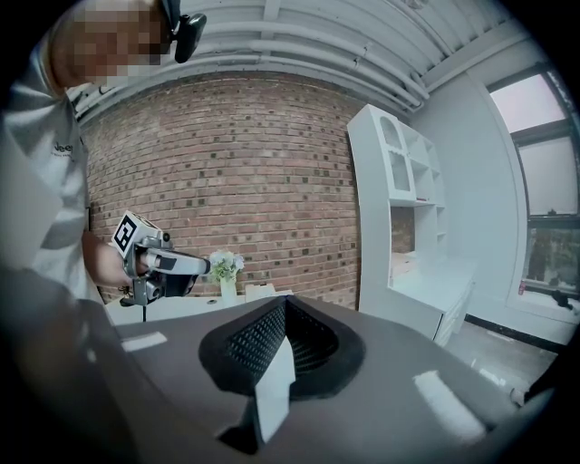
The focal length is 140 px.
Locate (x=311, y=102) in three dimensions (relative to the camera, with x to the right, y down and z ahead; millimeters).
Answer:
(182, -1043, 885)

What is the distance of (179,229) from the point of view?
710 mm

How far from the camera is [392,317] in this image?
62.0cm

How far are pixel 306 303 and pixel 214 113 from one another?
3.962 ft

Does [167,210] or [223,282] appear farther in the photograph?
[167,210]

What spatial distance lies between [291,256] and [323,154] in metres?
0.754

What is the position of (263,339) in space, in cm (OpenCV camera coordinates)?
(-1.7, 7.1, 7.4)

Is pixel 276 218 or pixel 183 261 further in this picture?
pixel 276 218

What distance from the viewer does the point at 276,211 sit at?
841 millimetres

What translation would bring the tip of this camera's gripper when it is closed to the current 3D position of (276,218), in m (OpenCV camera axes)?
(-0.070, -0.117, 0.736)

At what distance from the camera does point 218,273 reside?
53.6cm

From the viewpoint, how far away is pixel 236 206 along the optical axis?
2.583 ft

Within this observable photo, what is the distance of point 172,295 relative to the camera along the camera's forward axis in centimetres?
20.6

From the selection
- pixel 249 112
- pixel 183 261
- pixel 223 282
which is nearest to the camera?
pixel 183 261

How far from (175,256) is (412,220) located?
1655 millimetres

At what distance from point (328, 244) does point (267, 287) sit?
49.2 cm

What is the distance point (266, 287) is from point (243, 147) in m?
0.880

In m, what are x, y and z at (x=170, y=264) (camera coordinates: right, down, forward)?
(-0.194, 0.058, 0.180)

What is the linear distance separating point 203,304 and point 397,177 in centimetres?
136.4

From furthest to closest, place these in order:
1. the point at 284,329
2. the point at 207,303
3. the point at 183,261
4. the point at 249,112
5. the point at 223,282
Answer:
the point at 249,112 > the point at 207,303 > the point at 223,282 > the point at 183,261 > the point at 284,329

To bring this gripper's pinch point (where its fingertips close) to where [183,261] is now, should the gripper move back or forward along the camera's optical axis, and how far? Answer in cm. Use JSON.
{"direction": "forward", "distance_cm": 8.3}

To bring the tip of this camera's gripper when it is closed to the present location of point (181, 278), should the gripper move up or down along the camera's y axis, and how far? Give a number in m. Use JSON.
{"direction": "down", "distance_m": 0.042}

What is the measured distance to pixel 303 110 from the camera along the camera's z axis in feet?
2.853

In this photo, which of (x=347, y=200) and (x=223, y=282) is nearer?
(x=223, y=282)

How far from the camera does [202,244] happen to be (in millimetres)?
745

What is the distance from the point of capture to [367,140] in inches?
28.51

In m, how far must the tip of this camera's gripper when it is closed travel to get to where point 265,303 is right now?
0.015
